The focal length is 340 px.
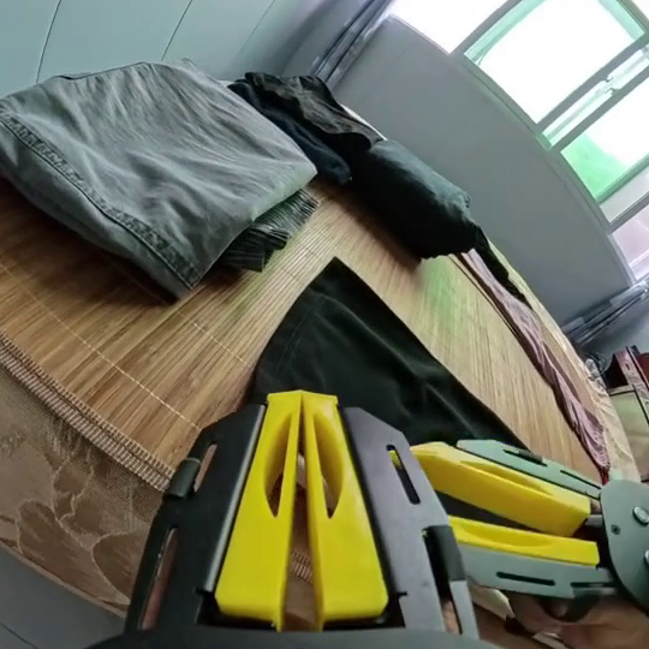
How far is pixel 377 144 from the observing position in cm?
73.3

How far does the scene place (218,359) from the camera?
0.260 metres

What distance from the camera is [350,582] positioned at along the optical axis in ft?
0.182

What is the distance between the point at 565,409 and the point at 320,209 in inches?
37.41

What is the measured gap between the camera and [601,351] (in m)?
2.411

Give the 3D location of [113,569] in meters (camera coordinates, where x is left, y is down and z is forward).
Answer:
(0.159, 0.174, 0.176)

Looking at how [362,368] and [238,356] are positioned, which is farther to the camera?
[362,368]

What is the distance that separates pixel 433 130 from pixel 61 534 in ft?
9.135

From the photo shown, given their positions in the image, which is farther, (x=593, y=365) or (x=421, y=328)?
(x=593, y=365)

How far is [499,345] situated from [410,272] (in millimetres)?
308

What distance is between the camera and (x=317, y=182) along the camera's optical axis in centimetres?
65.3

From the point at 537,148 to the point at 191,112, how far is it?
2.580 m

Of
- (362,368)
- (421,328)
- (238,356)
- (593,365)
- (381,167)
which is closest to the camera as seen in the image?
(238,356)

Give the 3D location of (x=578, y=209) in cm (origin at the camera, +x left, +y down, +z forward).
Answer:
(-189.7, -96.7, 214.2)

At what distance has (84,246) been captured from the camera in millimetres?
245

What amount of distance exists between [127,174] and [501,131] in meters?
2.632

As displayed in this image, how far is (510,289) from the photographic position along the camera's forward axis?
1.149 metres

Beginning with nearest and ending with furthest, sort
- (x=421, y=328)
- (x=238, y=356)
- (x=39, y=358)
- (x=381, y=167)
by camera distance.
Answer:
(x=39, y=358) < (x=238, y=356) < (x=421, y=328) < (x=381, y=167)

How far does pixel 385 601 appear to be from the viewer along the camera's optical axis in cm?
5.2

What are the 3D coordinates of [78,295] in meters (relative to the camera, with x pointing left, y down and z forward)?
(0.182, -0.032, 0.217)

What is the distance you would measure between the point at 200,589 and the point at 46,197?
0.302m

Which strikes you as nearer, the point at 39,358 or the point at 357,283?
the point at 39,358

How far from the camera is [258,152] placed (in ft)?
1.375
